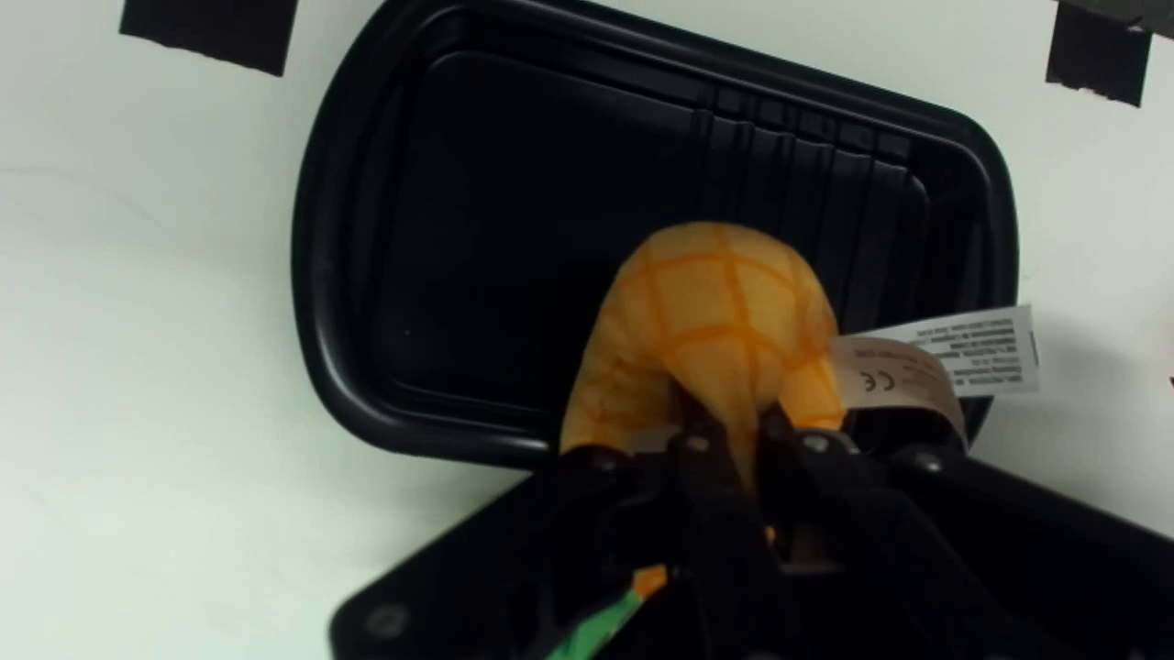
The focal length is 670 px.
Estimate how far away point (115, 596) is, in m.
0.217
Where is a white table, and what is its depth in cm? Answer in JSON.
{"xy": [138, 322], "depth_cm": 21.7}
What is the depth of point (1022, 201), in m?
0.274
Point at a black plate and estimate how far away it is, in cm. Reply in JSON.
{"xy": [514, 230], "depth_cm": 23.9}
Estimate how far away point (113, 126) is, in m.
0.214
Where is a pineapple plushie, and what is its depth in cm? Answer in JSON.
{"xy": [711, 302], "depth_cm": 15.9}
